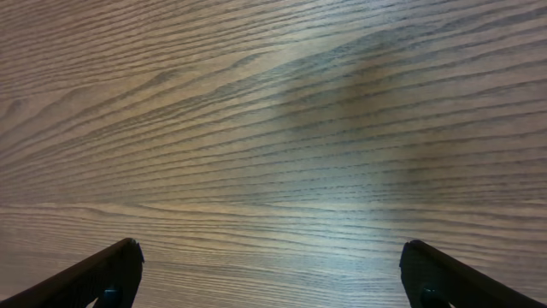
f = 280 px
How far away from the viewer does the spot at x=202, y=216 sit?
approx. 262 mm
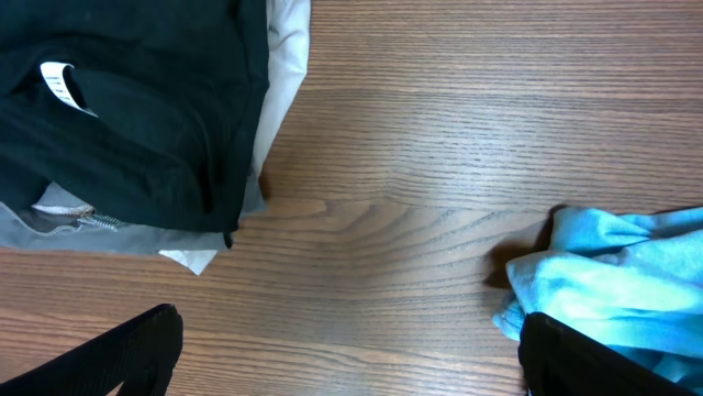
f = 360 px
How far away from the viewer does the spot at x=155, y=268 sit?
approx. 311 mm
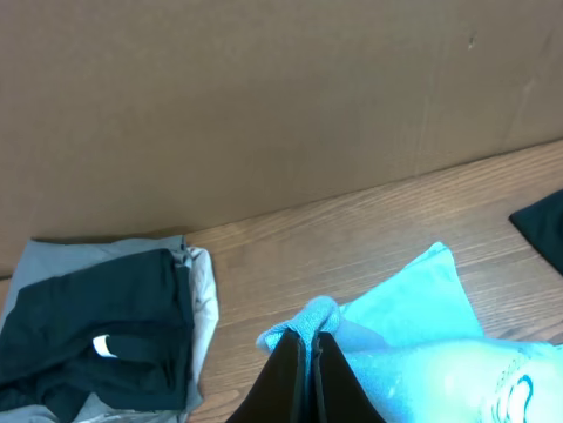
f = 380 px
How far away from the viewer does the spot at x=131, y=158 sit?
approx. 449 mm
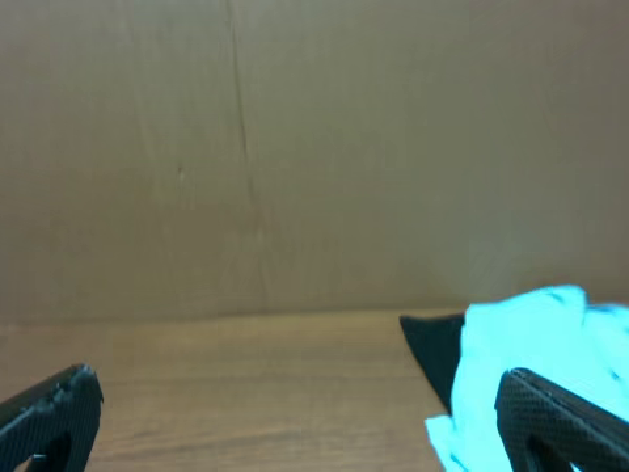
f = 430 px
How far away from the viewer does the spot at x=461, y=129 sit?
approx. 599 mm
